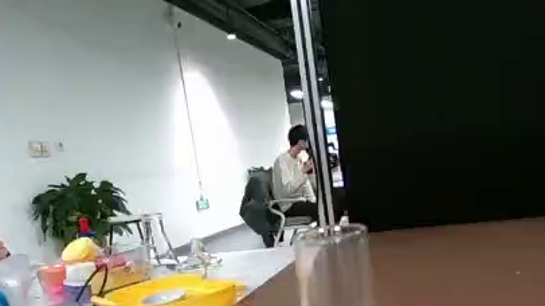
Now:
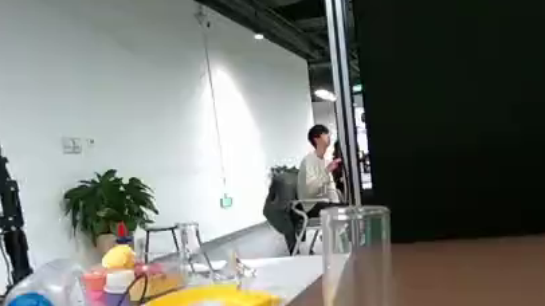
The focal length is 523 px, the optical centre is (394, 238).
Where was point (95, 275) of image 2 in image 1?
[55, 269]
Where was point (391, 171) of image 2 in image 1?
[360, 160]
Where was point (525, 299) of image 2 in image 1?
[491, 277]
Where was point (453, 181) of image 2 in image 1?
[423, 169]
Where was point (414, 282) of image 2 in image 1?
[382, 266]
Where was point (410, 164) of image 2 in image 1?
[379, 153]
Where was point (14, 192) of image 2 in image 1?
out of view
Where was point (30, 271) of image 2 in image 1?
out of view
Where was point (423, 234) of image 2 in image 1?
[395, 223]
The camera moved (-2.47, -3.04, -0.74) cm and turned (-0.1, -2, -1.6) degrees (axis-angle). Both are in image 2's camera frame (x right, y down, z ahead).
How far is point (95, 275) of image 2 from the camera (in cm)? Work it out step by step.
Same point in image 1: (55, 269)
Lens distortion: small
Corrected for the turn = (55, 269) rotated by (0.1, 2, 1.6) degrees = (80, 258)
Parallax in y = 258 - 275 = -17 px
Pixels from centre = 258 - 238 = 20 px
Depth = (focal length * move down - pixels from centre * move ahead) / parallax = (523 * (-3.04) - 20 * (-0.74)) / (-17) = (-1589.92 - (-14.8)) / (-17) = -1575.12 / (-17) = 92.7 cm
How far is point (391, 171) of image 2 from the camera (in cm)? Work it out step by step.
Same point in image 1: (360, 160)
Lens distortion: small
Corrected for the turn = (360, 160) rotated by (0.1, 2, 1.6) degrees = (380, 159)
Parallax in y = 159 - 171 = -12 px
Pixels from centre = 159 - 238 = -79 px
Depth = (focal length * move down - pixels from centre * move ahead) / parallax = (523 * (-3.04) - (-79) * (-0.74)) / (-12) = (-1589.92 - 58.46) / (-12) = -1648.38 / (-12) = 137.4 cm
